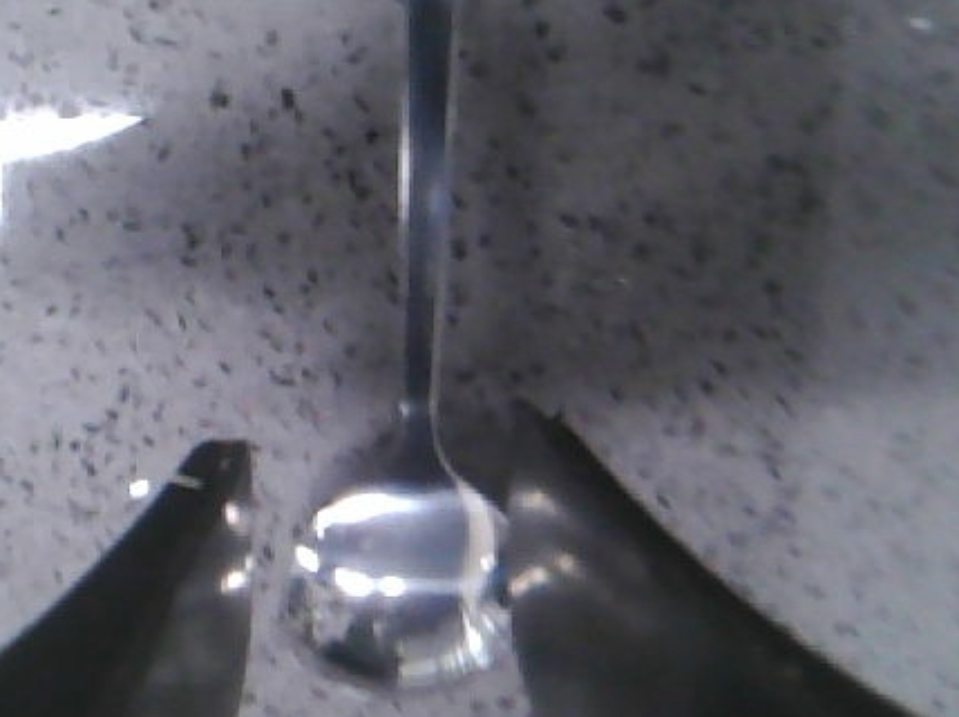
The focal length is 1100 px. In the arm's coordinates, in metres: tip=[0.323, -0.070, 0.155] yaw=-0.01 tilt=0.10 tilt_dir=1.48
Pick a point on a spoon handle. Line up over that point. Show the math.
Spoon handle: pixel (425, 77)
Going straight down, the gripper lands at: (387, 367)
Offset right in the image ≈ 0.006 m
Offset up in the image ≈ 0.042 m
Image right, in the arm's axes = (cos(yaw), sin(yaw)) = (cos(-0.01), sin(-0.01)) = (1.000, -0.010)
Image up, in the arm's axes = (-sin(yaw), cos(yaw)) = (0.010, 1.000)
Move = offset right × image right + offset up × image up = 0.006 × (1.000, -0.010) + 0.042 × (0.010, 1.000) = (0.006, 0.042) m
Target = tip + move = (0.323, -0.070) + (0.006, 0.042) = (0.329, -0.028) m
Length of the move = √(0.006² + 0.042²) = 0.042 m
Lined up before moving (within 0.02 m)? 0.042 ≥ 0.02, so no
